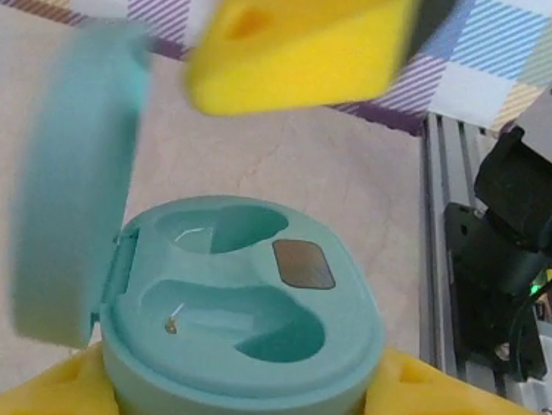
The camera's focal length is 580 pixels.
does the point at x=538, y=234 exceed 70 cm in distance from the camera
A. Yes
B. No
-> B. No
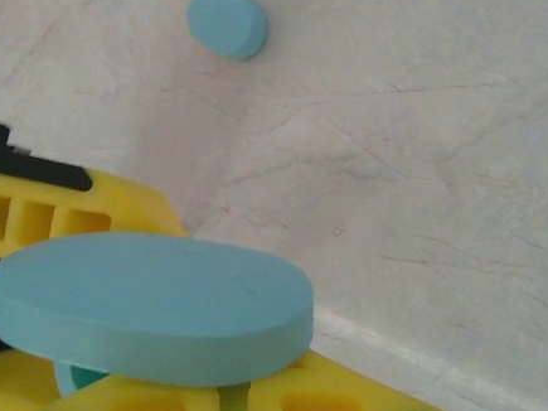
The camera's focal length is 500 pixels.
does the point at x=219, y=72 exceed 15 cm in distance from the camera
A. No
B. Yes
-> B. Yes
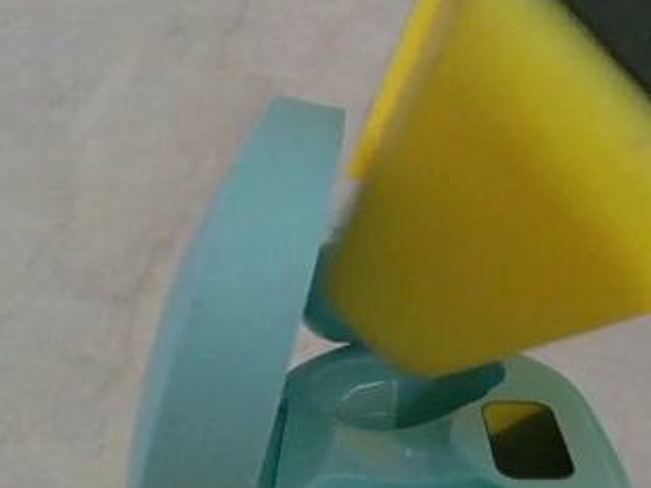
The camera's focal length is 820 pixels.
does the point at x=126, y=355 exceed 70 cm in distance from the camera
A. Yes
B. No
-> B. No
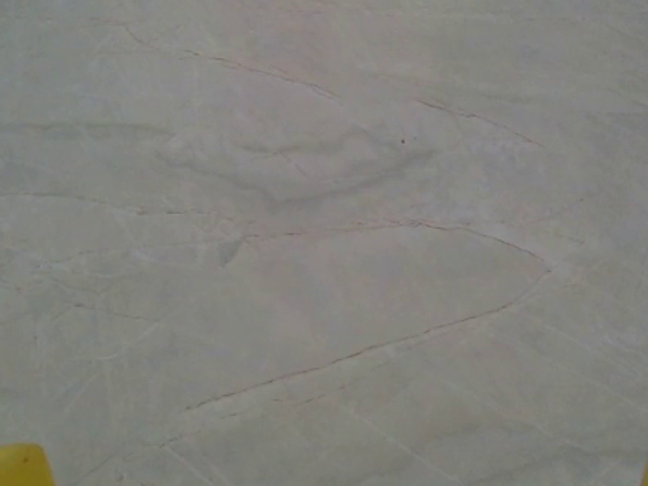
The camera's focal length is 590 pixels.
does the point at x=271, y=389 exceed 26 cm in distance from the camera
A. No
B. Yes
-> A. No
